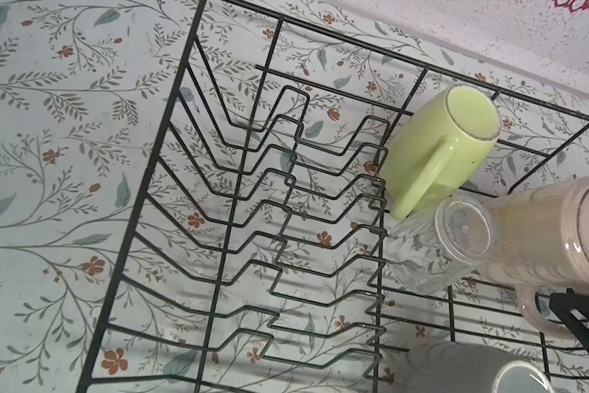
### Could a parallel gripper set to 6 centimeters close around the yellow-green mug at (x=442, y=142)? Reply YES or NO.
NO

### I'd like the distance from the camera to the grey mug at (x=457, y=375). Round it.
26 centimeters

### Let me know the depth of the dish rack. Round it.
32 centimeters

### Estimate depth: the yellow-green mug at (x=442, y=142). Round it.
31 centimeters

